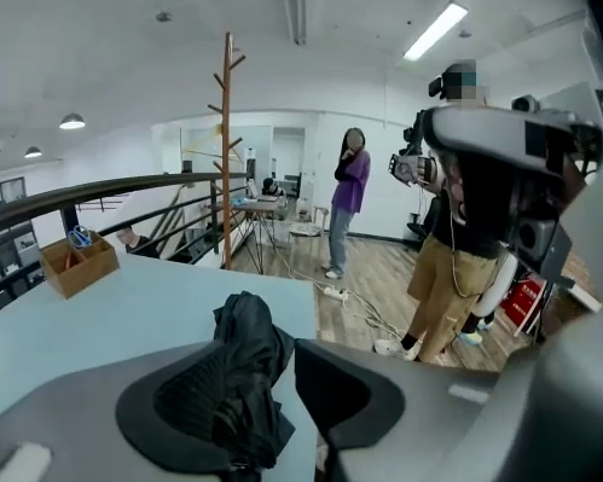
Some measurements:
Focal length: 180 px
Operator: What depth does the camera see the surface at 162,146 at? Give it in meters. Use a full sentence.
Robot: The surface at 162,146 lies at roughly 3.07 metres from the camera.
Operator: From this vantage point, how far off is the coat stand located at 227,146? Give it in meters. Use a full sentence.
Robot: The picture puts the coat stand located at 227,146 at a depth of 0.73 metres.
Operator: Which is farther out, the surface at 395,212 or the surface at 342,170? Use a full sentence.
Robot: Comparing the surface at 395,212 with the surface at 342,170, the object at greater depth is the surface at 395,212.
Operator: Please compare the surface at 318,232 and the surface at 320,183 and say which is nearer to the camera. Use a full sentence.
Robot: Between the surface at 318,232 and the surface at 320,183, the one more in the foreground is the surface at 318,232.
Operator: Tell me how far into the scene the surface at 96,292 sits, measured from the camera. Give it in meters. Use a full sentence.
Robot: Measured from the camera, the surface at 96,292 is 0.28 metres away.
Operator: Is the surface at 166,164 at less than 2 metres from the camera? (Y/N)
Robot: N
